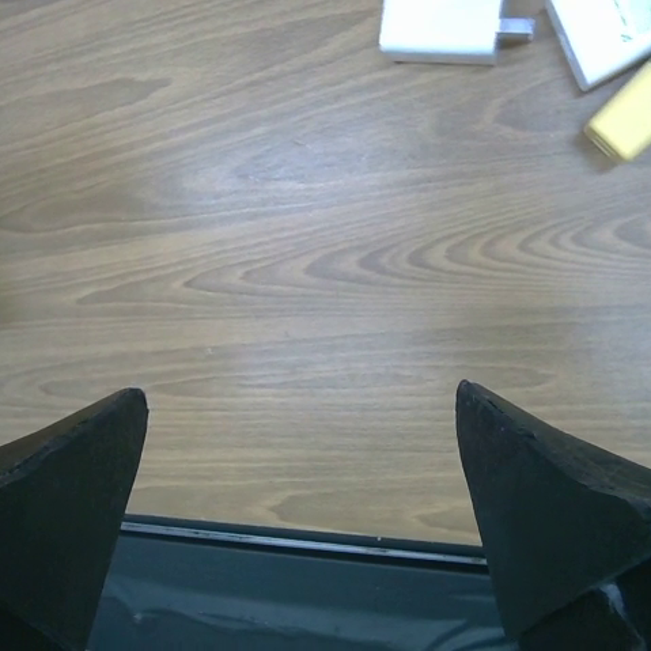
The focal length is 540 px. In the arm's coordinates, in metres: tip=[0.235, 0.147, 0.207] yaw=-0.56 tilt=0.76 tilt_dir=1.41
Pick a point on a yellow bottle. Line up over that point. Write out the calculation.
Yellow bottle: pixel (648, 101)
Where the gripper would land: (418, 306)
Gap right in the image ≈ 0.103 m
Gap up in the image ≈ 0.098 m
Image right, in the arm's axes = (cos(yaw), sin(yaw)) = (cos(-0.56), sin(-0.56)) = (0.847, -0.531)
Image up, in the arm's axes = (-sin(yaw), cos(yaw)) = (0.531, 0.847)
Move = gap right * image right + gap up * image up = 0.103 * (0.847, -0.531) + 0.098 * (0.531, 0.847) = (0.139, 0.028) m
Target = tip + move = (0.235, 0.147) + (0.139, 0.028) = (0.374, 0.175) m
Length of the move = sqrt(0.139^2 + 0.028^2) = 0.142 m
Lined up before moving (within 0.02 m)? 0.142 >= 0.02, so no
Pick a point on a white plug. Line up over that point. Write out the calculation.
White plug: pixel (441, 29)
Where the gripper would land: (418, 306)
Gap right in the image ≈ 0.014 m
Gap up in the image ≈ 0.140 m
Image right, in the arm's axes = (cos(yaw), sin(yaw)) = (cos(-0.56), sin(-0.56)) = (0.847, -0.531)
Image up, in the arm's axes = (-sin(yaw), cos(yaw)) = (0.531, 0.847)
Move = gap right * image right + gap up * image up = 0.014 * (0.847, -0.531) + 0.140 * (0.531, 0.847) = (0.086, 0.111) m
Target = tip + move = (0.235, 0.147) + (0.086, 0.111) = (0.321, 0.258) m
Length of the move = sqrt(0.086^2 + 0.111^2) = 0.140 m
Lined up before moving (within 0.02 m)? 0.140 >= 0.02, so no
